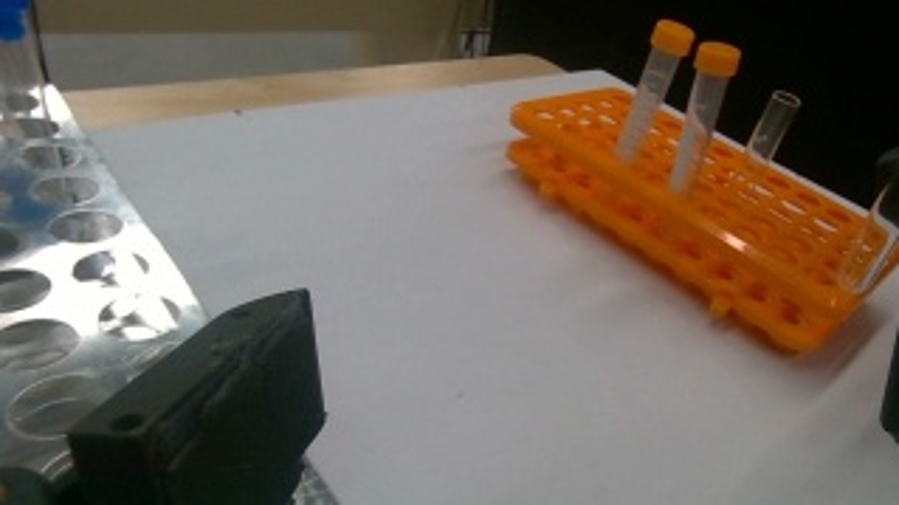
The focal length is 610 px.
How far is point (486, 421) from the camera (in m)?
0.258
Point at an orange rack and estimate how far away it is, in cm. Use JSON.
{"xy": [756, 238], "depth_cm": 34.0}
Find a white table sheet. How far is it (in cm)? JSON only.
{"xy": [615, 478], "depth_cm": 25.1}
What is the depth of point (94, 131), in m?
0.361
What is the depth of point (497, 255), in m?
0.354
